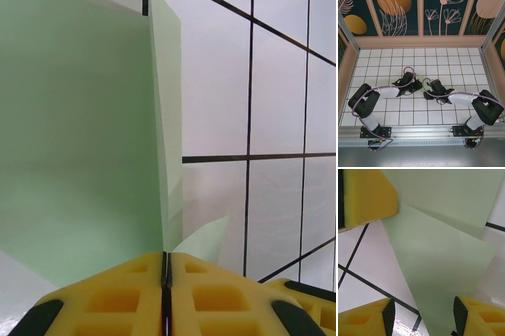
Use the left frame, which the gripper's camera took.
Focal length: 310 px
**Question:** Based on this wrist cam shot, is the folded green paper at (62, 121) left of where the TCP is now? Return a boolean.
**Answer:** True

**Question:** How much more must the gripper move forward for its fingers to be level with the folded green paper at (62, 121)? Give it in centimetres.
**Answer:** 5.1 centimetres.

